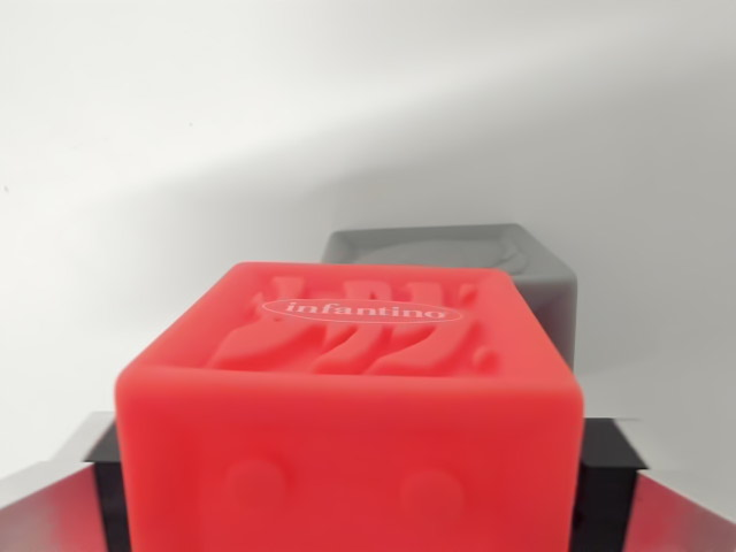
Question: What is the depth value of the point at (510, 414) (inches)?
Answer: roughly 2.8 inches

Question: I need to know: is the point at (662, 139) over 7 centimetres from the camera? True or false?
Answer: true

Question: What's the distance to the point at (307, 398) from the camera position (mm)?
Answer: roughly 71 millimetres

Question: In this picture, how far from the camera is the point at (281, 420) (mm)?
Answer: roughly 71 millimetres

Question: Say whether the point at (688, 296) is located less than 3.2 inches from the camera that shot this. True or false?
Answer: false

